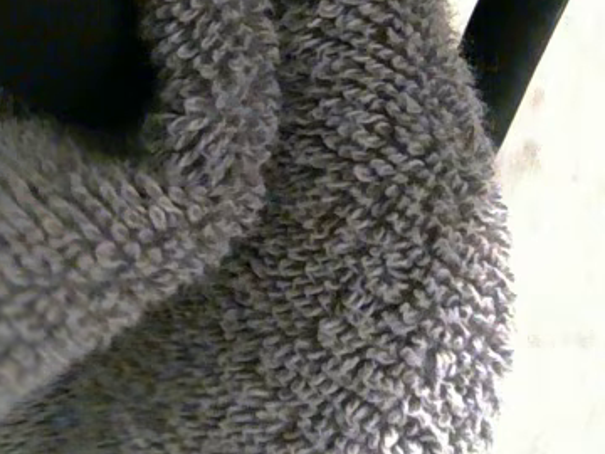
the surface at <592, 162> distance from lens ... 622 millimeters
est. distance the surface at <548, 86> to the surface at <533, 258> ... 161 millimeters
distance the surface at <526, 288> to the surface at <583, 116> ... 167 millimeters
